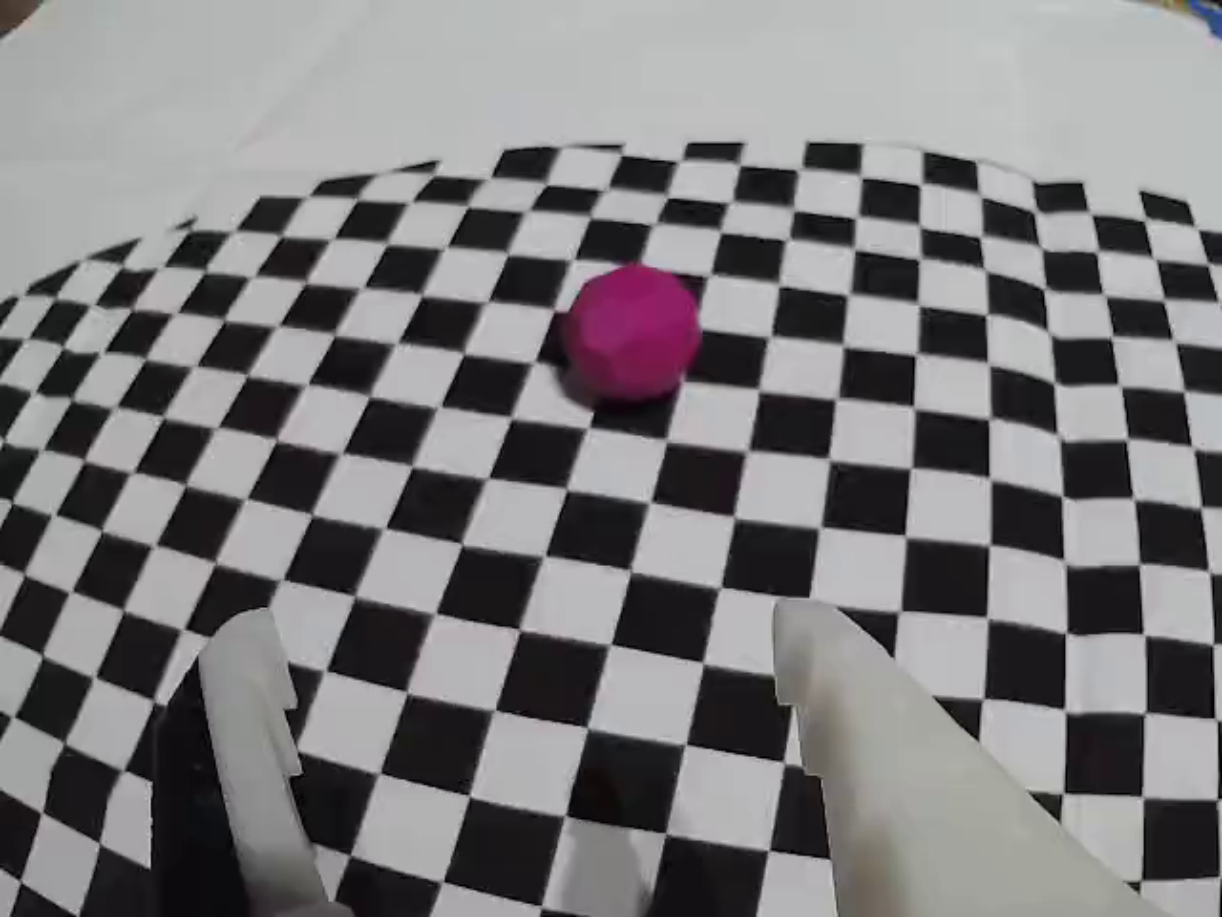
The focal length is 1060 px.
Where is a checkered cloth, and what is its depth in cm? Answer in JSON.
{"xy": [940, 425], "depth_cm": 25.9}
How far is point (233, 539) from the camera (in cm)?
23.7
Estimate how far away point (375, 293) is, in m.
0.295
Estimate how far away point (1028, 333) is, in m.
0.282
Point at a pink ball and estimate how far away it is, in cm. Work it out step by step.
Pixel: (634, 323)
Opposite edges: (570, 354), (695, 313)
Apparent size = sqrt((695 - 570)^2 + (354 - 313)^2) = 132 px
Real size: about 3.2 cm
Distance from the camera = focal length * real size / apparent size = 1060 * 3.2 / 132 = 25.7 cm
